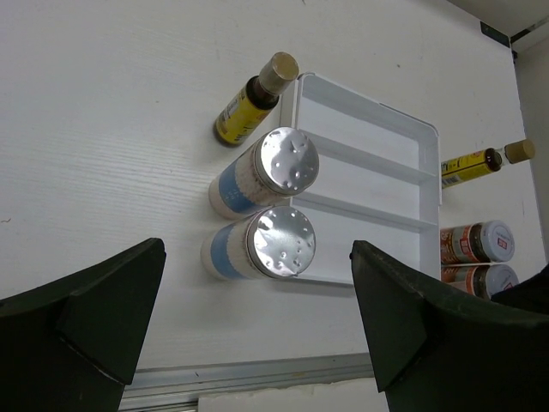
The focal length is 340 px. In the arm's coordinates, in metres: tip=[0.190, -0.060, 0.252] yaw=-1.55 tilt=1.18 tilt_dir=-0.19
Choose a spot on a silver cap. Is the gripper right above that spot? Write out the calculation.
Silver cap: at (280, 232)
Going straight down, the gripper lands at: (159, 274)
Error right in the image ~ 0.065 m
Error up in the image ~ 0.027 m
Image right, in the arm's axes = (cos(yaw), sin(yaw)) = (cos(-1.55), sin(-1.55)) = (0.021, -1.000)
Image up, in the arm's axes = (-sin(yaw), cos(yaw)) = (1.000, 0.021)
Move = error right * image right + error up * image up = 0.065 * (0.021, -1.000) + 0.027 * (1.000, 0.021) = (0.028, -0.064) m
New position = tip + move = (0.190, -0.060) + (0.028, -0.064) = (0.218, -0.124) m
Length of the move = sqrt(0.028**2 + (-0.064)**2) = 0.070 m
Lined up (within 0.02 m)? 0.070 >= 0.02, so no
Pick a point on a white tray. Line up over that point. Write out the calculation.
White tray: at (374, 193)
Going straight down, the gripper lands at: (159, 274)
Error right in the image ~ 0.302 m
Error up in the image ~ 0.128 m
Image right, in the arm's axes = (cos(yaw), sin(yaw)) = (cos(-1.55), sin(-1.55)) = (0.021, -1.000)
Image up, in the arm's axes = (-sin(yaw), cos(yaw)) = (1.000, 0.021)
Move = error right * image right + error up * image up = 0.302 * (0.021, -1.000) + 0.128 * (1.000, 0.021) = (0.134, -0.299) m
New position = tip + move = (0.190, -0.060) + (0.134, -0.299) = (0.324, -0.359) m
Length of the move = sqrt(0.134**2 + (-0.299)**2) = 0.328 m
Lined up already (within 0.02 m)? 0.328 >= 0.02, so no
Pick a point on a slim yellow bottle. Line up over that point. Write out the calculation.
Slim yellow bottle: at (258, 98)
Going straight down, the gripper lands at: (159, 274)
Error right in the image ~ 0.060 m
Error up in the image ~ 0.164 m
Image right, in the arm's axes = (cos(yaw), sin(yaw)) = (cos(-1.55), sin(-1.55)) = (0.021, -1.000)
Image up, in the arm's axes = (-sin(yaw), cos(yaw)) = (1.000, 0.021)
Move = error right * image right + error up * image up = 0.060 * (0.021, -1.000) + 0.164 * (1.000, 0.021) = (0.165, -0.057) m
New position = tip + move = (0.190, -0.060) + (0.165, -0.057) = (0.355, -0.117) m
Length of the move = sqrt(0.165**2 + (-0.057)**2) = 0.175 m
Lined up already (within 0.02 m)? 0.175 >= 0.02, so no
